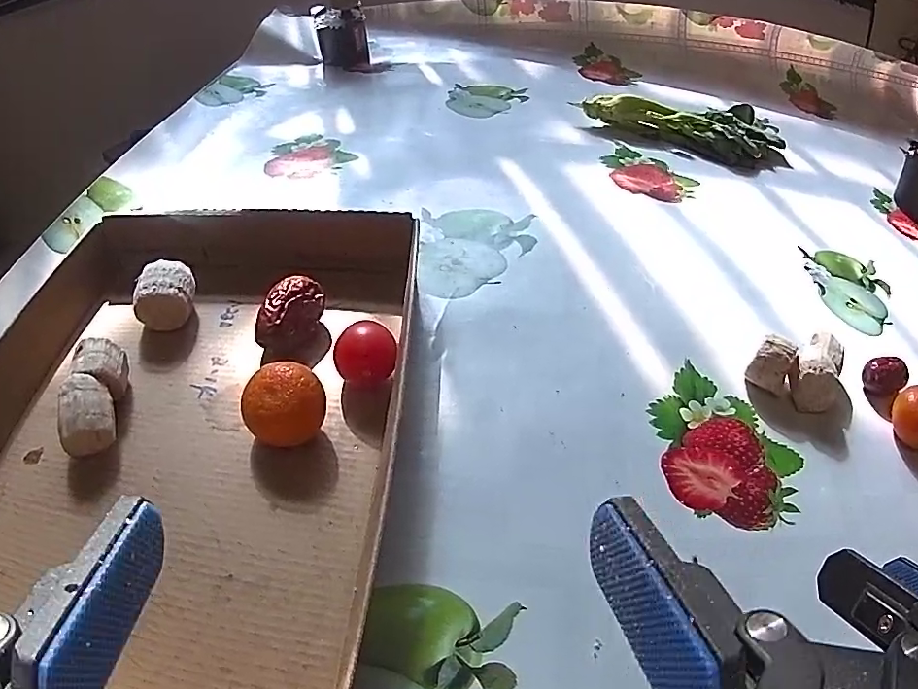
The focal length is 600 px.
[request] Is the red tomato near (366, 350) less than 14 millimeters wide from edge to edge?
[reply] no
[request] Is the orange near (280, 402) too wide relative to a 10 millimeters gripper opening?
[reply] yes
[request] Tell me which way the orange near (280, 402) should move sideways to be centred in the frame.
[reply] right
